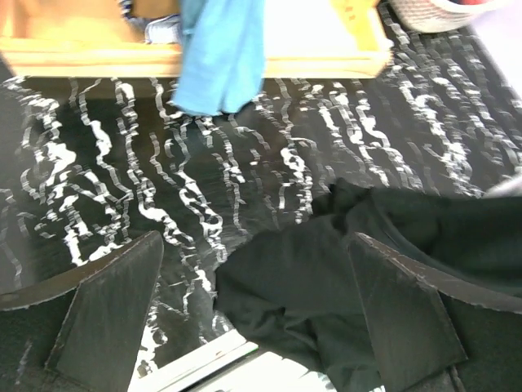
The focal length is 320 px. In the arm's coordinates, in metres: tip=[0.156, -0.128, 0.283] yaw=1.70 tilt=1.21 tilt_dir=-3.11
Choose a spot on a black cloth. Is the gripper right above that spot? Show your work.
Black cloth: at (287, 289)
Going straight down, the gripper lands at: (205, 282)
Gap right in the picture ≈ 0.095 m
Gap up in the picture ≈ -0.008 m
Picture right, in the arm's axes = (cos(yaw), sin(yaw)) = (cos(1.70), sin(1.70)) = (-0.129, 0.992)
Picture up, in the arm's axes = (-sin(yaw), cos(yaw)) = (-0.992, -0.129)
Move = gap right · picture right + gap up · picture up = 0.095 · (-0.129, 0.992) + (-0.008) · (-0.992, -0.129) = (-0.004, 0.095) m
Goal = tip + move = (0.156, -0.128) + (-0.004, 0.095) = (0.152, -0.033) m
Distance to move = √((-0.004)² + 0.095²) = 0.095 m
Lined up (within 0.02 m)? 0.095 ≥ 0.02, so no
